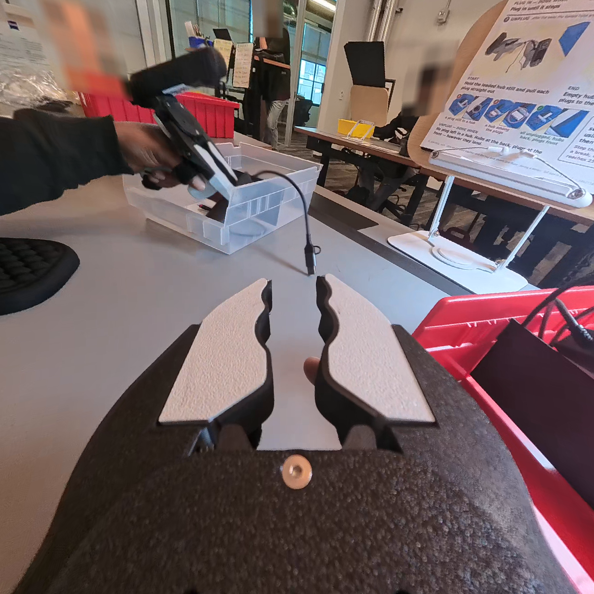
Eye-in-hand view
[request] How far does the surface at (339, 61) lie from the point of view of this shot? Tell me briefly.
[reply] It's about 419.1cm away.
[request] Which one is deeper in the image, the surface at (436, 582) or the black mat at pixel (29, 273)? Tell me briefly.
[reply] I think the black mat at pixel (29, 273).
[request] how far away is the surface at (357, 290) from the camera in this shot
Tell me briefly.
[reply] Estimated at 35.8cm.
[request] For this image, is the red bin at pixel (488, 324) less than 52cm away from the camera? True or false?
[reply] True.
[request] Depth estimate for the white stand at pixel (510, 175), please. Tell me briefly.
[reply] Its depth is about 34.1cm.
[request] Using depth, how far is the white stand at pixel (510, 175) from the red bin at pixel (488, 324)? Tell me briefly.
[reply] Estimated: 26.4cm.
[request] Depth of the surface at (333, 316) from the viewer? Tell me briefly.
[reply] I'd estimate 9.8cm.
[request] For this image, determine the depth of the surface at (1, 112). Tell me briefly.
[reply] 66.6cm or so.
